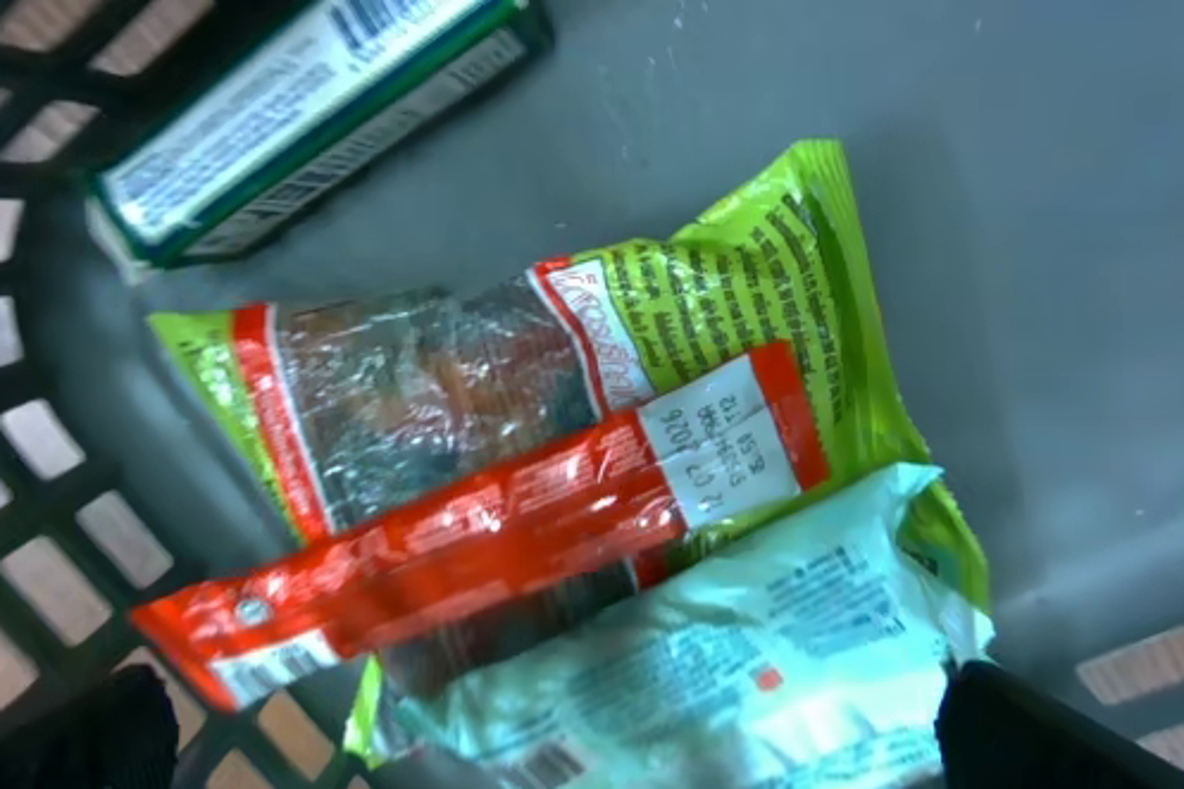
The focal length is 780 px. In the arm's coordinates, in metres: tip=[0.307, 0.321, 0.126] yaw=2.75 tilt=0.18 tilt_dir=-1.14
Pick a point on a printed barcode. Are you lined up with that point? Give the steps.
Printed barcode: at (546, 771)
Going straight down, the gripper lands at: (604, 482)
Error right in the picture: about -0.011 m
Error up in the picture: about -0.067 m
Picture right, in the arm's axes = (cos(yaw), sin(yaw)) = (cos(2.75), sin(2.75)) = (-0.924, 0.382)
Picture up, in the arm's axes = (-sin(yaw), cos(yaw)) = (-0.382, -0.924)
Move = error right * picture right + error up * picture up = -0.011 * (-0.924, 0.382) + (-0.067) * (-0.382, -0.924) = (0.036, 0.058) m
New position = tip + move = (0.307, 0.321) + (0.036, 0.058) = (0.343, 0.379) m
Length of the move = sqrt(0.036^2 + 0.058^2) = 0.068 m
Lined up (within 0.02 m)? 0.068 >= 0.02, so no
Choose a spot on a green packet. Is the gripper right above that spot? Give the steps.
Green packet: at (372, 396)
Going straight down, the gripper lands at: (604, 482)
Error right in the picture: about -0.052 m
Error up in the picture: about 0.014 m
Picture right, in the arm's axes = (cos(yaw), sin(yaw)) = (cos(2.75), sin(2.75)) = (-0.924, 0.382)
Picture up, in the arm's axes = (-sin(yaw), cos(yaw)) = (-0.382, -0.924)
Move = error right * picture right + error up * picture up = -0.052 * (-0.924, 0.382) + 0.014 * (-0.382, -0.924) = (0.043, -0.033) m
New position = tip + move = (0.307, 0.321) + (0.043, -0.033) = (0.350, 0.288) m
Length of the move = sqrt(0.043^2 + (-0.033)^2) = 0.054 m
Lined up (within 0.02 m)? 0.054 >= 0.02, so no
